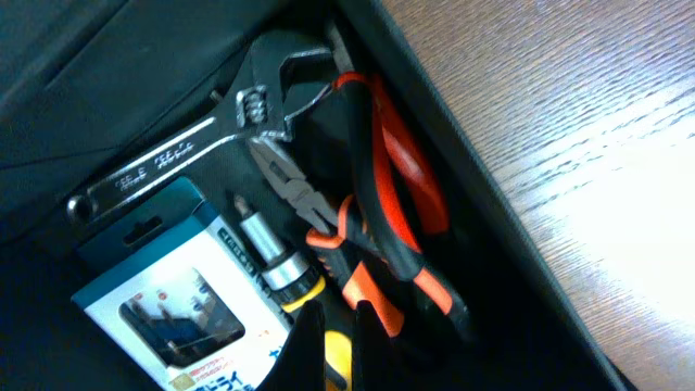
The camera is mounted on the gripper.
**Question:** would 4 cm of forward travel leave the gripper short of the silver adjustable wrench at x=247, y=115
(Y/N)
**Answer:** Y

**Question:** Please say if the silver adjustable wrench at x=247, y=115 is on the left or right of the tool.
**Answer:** left

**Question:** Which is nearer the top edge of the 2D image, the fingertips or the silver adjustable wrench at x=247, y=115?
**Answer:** the silver adjustable wrench at x=247, y=115

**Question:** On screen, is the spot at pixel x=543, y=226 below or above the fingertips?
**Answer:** above

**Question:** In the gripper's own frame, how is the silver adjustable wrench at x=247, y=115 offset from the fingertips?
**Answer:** 4.4 cm left, 3.6 cm up, 8.4 cm forward

